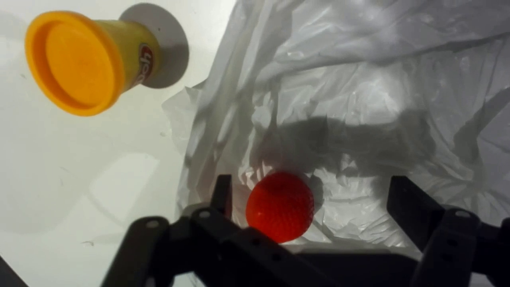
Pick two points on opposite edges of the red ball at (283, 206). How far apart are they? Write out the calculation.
True size: about 4.2 cm
Endpoints: (253, 189), (311, 223)
Size in pixels = sqrt((311 - 253)^2 + (223 - 189)^2) = 67 px
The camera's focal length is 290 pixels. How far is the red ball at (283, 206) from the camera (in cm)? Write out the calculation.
Depth = focal length * true size / size in pixels = 290 * 4.2 / 67 = 18.2 cm
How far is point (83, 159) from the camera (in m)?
0.25
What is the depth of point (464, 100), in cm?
15.1
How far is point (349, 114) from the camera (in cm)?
16.9
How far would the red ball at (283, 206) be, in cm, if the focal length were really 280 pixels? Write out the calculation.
Depth = focal length * true size / size in pixels = 280 * 4.2 / 67 = 17.6 cm
